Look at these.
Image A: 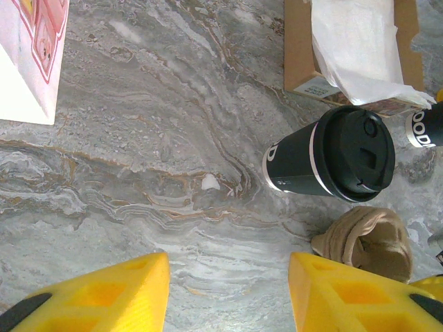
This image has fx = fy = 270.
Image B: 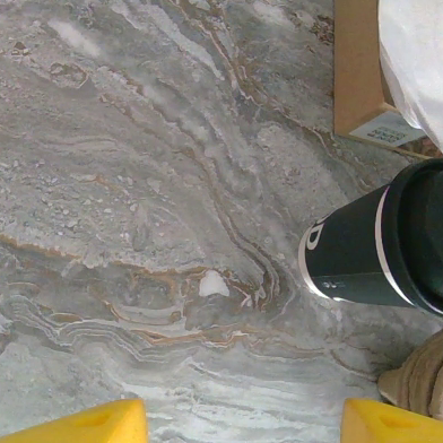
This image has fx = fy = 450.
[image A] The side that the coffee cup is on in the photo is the right.
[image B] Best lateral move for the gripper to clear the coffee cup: left.
